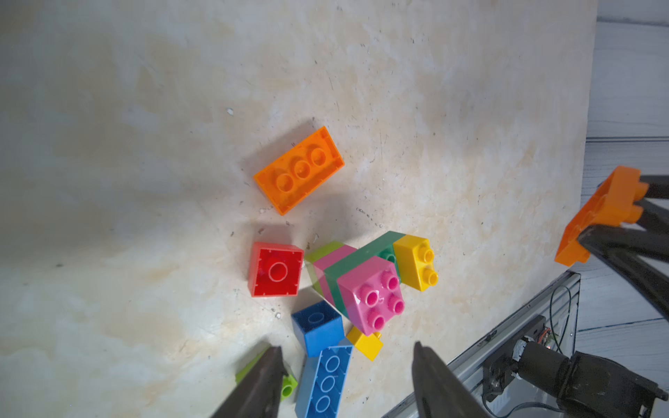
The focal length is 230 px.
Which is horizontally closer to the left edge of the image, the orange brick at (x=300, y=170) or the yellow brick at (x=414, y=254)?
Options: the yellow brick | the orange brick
the orange brick
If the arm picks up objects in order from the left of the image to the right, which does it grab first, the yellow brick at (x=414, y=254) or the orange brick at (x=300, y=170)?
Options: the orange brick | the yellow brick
the orange brick
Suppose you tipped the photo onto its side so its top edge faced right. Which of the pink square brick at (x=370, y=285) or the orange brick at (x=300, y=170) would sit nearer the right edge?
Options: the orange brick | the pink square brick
the orange brick
